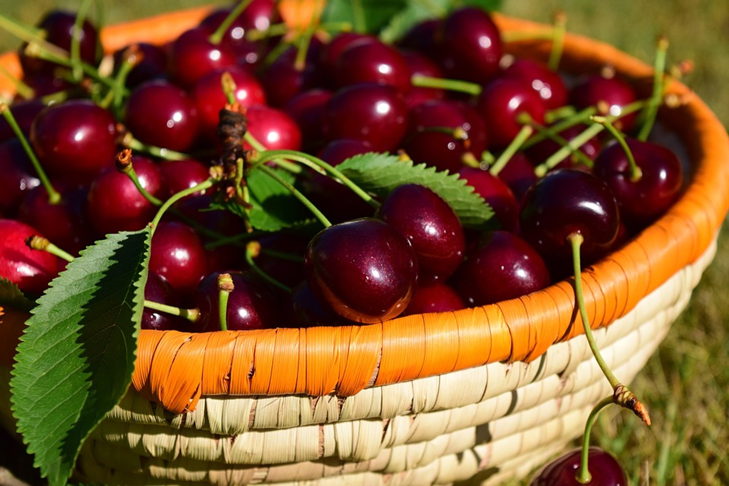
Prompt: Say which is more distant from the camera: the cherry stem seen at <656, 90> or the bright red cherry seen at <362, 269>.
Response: The cherry stem

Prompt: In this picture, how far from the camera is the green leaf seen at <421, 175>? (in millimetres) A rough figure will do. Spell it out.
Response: Two hundred seventy-seven millimetres

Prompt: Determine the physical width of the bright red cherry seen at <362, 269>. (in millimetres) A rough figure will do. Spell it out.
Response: Twenty-four millimetres

